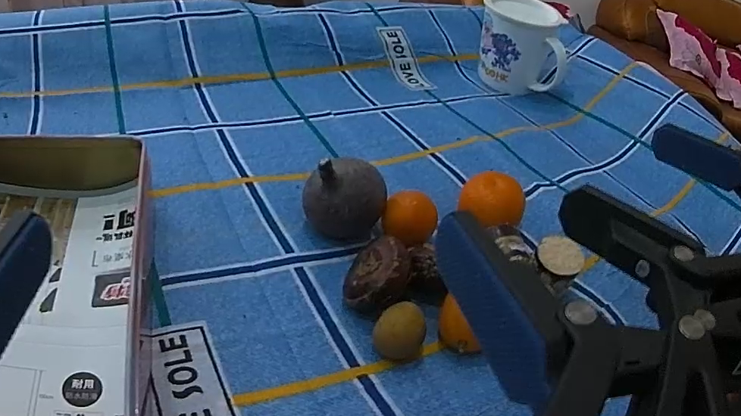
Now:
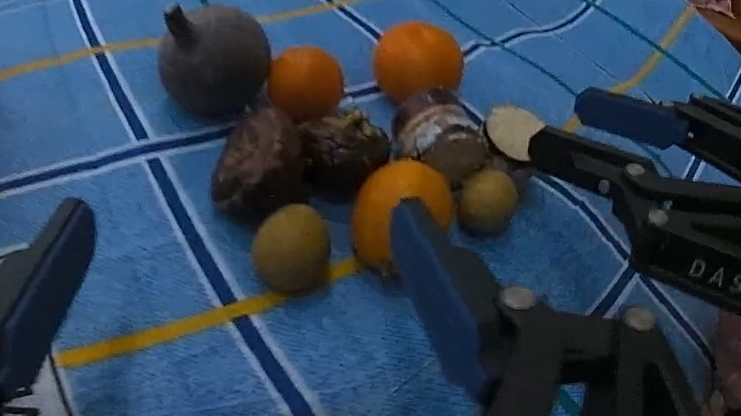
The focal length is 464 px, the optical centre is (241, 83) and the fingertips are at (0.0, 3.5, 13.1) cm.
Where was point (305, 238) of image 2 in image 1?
[411, 324]
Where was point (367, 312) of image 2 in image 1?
[445, 375]
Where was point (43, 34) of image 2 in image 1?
[196, 160]
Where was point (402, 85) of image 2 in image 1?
[479, 222]
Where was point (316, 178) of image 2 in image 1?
[417, 286]
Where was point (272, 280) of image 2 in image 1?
[385, 352]
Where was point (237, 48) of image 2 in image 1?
[366, 193]
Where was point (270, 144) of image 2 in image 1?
[391, 262]
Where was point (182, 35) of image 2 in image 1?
[329, 181]
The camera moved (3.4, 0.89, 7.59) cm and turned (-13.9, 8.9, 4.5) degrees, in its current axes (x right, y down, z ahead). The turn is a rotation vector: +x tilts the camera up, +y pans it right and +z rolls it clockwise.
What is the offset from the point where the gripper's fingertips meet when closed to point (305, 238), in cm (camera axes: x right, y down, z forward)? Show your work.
Same point in image 1: (411, 324)
Lens distortion: too large to triangulate
Estimated depth: about 13.8 cm
Right of the camera: about 2.0 cm
Down from the camera: about 4.8 cm
Offset = (right, down, depth) - fingertips = (2.0, 4.8, 13.8) - (0.0, 3.5, 13.1) = (2.0, 1.3, 0.7) cm
Between the fingers? maybe
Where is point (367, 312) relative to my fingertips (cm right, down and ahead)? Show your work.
Same point in image 1: (445, 375)
Lens distortion: too large to triangulate
Estimated depth: about 13.5 cm
Right of the camera: about 4.1 cm
Down from the camera: about 7.5 cm
Offset = (right, down, depth) - fingertips = (4.1, 7.5, 13.5) - (0.0, 3.5, 13.1) = (4.1, 4.0, 0.4) cm
Between the fingers? no
